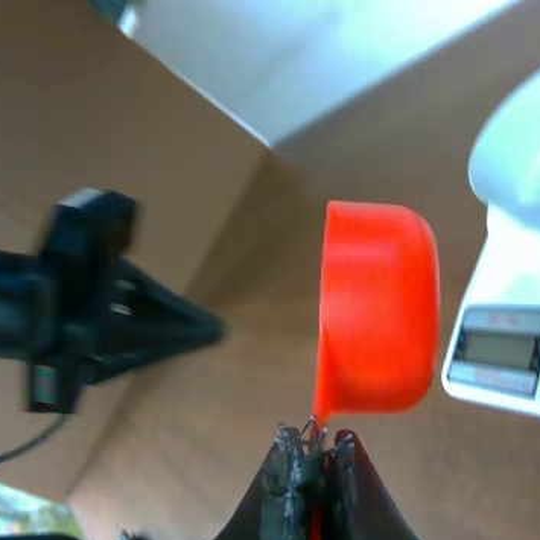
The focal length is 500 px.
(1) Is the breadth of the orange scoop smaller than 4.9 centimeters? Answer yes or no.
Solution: yes
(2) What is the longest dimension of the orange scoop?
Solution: 4.6 centimeters
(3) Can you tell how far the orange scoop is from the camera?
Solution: 10.3 centimeters
